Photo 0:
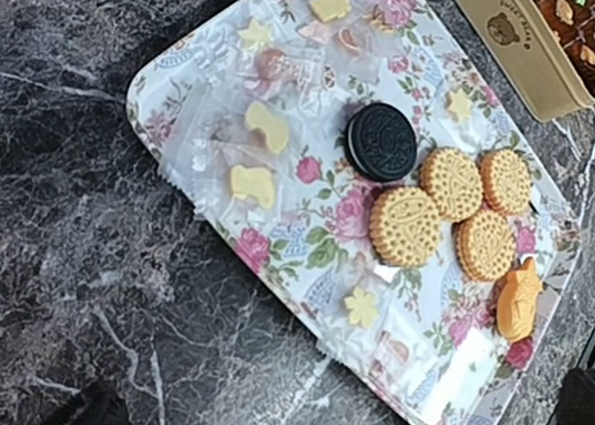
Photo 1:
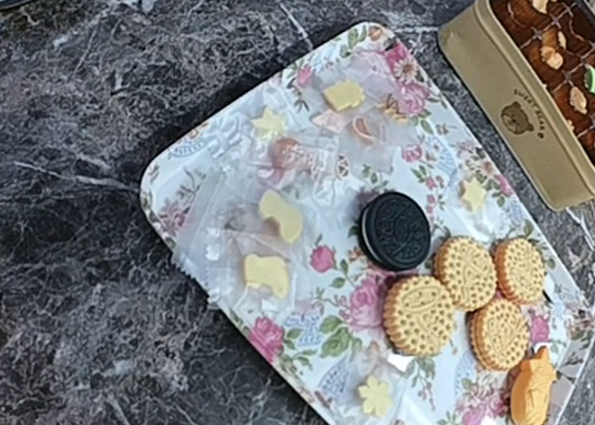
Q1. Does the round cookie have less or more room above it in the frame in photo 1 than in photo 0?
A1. More

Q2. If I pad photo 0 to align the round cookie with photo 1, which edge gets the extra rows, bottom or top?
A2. Top

